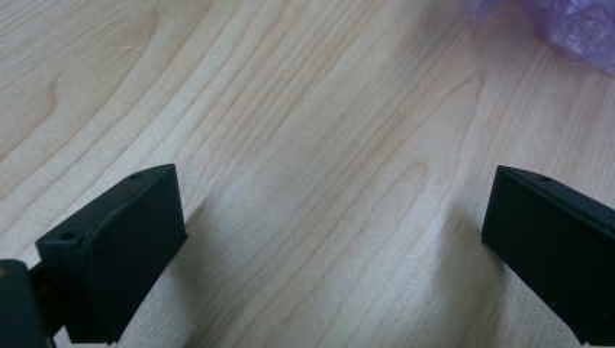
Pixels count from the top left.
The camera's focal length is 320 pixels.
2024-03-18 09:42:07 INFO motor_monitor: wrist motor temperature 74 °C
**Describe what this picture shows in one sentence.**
Two black gripper fingers are held over a light wood-grain surface, with some crumpled purple plastic at the upper right.

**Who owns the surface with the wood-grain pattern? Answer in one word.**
Unknown

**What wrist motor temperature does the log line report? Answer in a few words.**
74 °C

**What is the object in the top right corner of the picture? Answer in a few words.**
Crumpled, see-through purple plastic

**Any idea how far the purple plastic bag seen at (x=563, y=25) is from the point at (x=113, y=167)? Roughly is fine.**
around 188 mm

